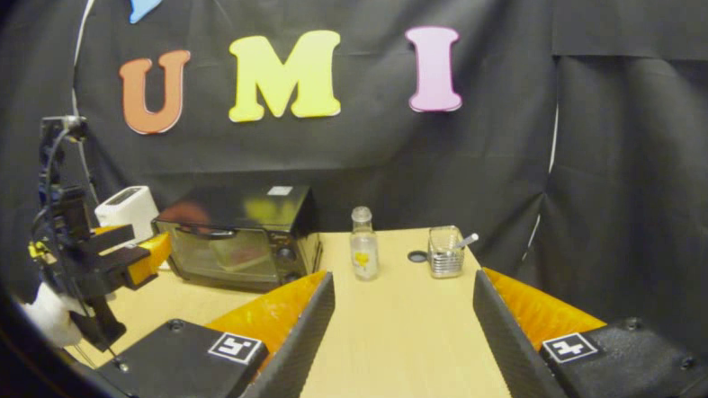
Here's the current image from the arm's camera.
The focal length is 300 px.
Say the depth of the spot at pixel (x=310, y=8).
The depth is 0.703 meters.

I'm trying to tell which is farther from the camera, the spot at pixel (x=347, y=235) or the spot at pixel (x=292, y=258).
That would be the spot at pixel (x=347, y=235).

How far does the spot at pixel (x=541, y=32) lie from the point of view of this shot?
Its depth is about 0.668 meters.

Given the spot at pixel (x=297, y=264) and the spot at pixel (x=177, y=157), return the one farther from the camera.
Farther: the spot at pixel (x=177, y=157)

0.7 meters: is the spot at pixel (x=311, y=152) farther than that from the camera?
yes

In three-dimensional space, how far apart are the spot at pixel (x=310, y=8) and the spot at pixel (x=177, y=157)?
Close to 0.671 meters.

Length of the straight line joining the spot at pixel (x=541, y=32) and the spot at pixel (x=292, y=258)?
Just about 1.066 meters.

